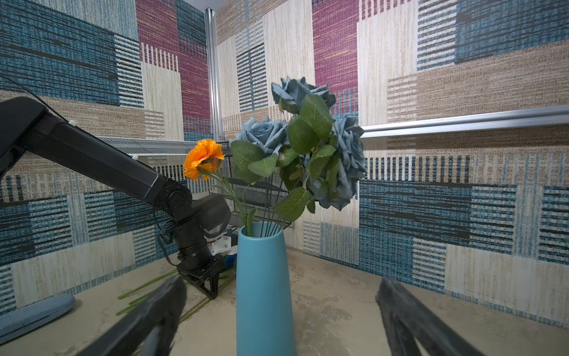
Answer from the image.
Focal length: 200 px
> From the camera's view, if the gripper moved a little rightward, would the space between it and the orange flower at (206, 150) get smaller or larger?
Larger
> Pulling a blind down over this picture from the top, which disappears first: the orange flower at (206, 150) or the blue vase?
The orange flower
